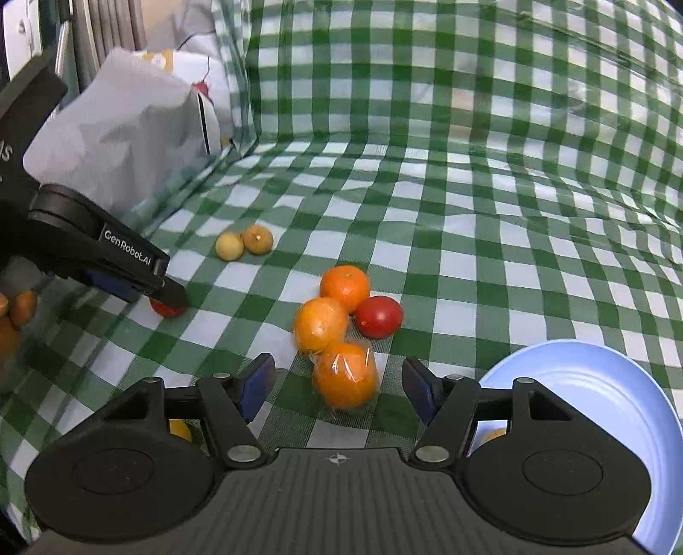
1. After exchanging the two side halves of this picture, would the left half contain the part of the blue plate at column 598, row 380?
Yes.
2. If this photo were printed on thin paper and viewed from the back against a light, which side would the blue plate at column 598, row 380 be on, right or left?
Left.
